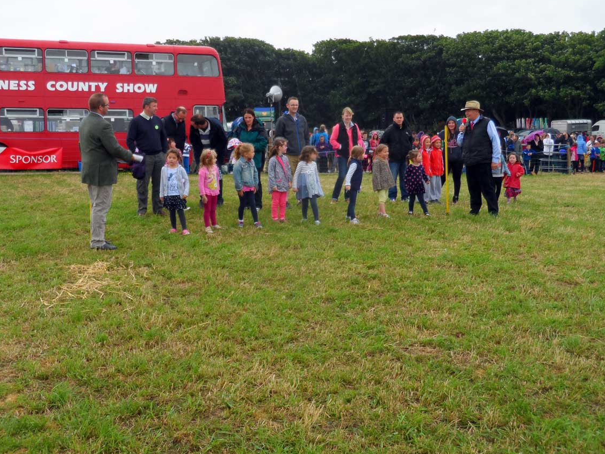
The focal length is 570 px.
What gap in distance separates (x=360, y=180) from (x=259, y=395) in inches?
239

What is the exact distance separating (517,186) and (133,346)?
31.0ft

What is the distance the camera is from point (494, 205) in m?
9.74

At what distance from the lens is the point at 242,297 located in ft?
17.9

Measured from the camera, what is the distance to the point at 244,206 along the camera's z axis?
29.6 feet

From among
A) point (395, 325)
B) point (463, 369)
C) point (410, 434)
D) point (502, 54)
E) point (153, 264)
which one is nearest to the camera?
point (410, 434)

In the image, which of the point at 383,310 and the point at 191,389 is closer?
the point at 191,389

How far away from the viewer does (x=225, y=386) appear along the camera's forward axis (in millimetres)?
3706

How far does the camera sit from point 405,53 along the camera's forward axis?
49743 millimetres

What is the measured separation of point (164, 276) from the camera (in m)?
6.26

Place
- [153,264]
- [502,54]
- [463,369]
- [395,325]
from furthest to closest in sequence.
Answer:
[502,54] → [153,264] → [395,325] → [463,369]

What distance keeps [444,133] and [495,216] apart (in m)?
2.36

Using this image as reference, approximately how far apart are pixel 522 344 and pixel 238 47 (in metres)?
51.4

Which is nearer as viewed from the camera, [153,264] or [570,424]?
[570,424]

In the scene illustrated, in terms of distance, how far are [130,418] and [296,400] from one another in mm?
996

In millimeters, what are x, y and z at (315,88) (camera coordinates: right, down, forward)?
(1231, -13567, 55429)

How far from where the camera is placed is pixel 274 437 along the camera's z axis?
124 inches

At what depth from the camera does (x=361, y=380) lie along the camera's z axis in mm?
3776

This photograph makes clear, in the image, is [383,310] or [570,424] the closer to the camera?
[570,424]

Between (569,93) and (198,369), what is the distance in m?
44.2

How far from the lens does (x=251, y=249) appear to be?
7.34 meters

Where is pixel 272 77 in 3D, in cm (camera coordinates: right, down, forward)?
(-285, -1432, 5398)

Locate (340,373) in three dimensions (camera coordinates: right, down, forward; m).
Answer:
(0.25, 0.98, 3.86)
